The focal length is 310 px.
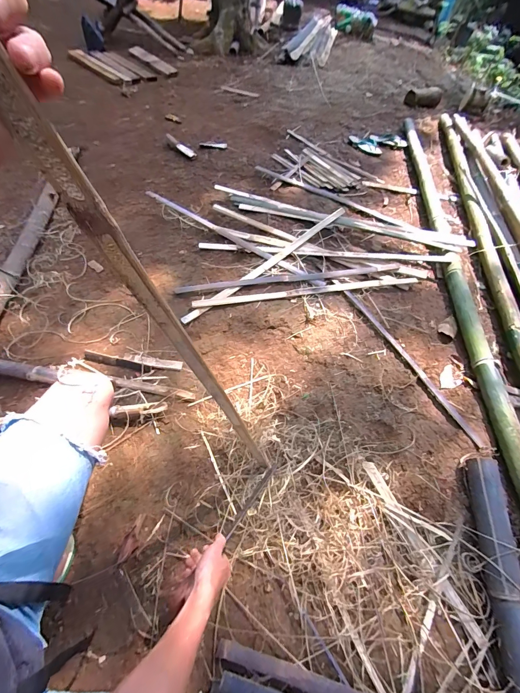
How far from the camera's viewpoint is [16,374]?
2.924ft

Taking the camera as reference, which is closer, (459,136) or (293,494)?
(293,494)

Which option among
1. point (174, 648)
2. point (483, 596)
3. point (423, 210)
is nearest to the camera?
point (174, 648)

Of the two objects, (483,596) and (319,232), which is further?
(319,232)

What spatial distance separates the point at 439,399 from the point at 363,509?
439 mm

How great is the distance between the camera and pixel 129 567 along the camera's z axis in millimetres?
681

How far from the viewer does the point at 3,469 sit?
0.474 meters

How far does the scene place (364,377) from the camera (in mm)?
999

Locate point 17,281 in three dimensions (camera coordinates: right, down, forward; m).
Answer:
(-0.847, -0.229, 1.099)

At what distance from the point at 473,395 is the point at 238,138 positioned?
73.71 inches

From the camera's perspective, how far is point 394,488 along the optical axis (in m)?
0.806

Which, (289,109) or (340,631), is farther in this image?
(289,109)

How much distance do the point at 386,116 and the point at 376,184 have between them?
3.245ft

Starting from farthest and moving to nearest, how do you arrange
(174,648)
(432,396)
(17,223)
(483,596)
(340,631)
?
(17,223)
(432,396)
(483,596)
(340,631)
(174,648)

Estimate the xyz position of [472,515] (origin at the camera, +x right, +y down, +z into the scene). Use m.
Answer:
(0.530, 0.422, 0.784)

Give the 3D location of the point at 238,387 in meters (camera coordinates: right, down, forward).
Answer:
(-0.067, 0.126, 0.960)

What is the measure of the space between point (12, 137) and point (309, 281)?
3.453 feet

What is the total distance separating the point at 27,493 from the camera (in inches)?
18.57

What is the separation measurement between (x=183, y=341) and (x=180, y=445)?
1.764 feet

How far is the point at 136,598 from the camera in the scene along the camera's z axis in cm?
65.6

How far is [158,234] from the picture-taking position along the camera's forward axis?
52.02 inches

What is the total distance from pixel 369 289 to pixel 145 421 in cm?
91.6

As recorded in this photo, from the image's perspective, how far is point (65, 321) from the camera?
1.048m
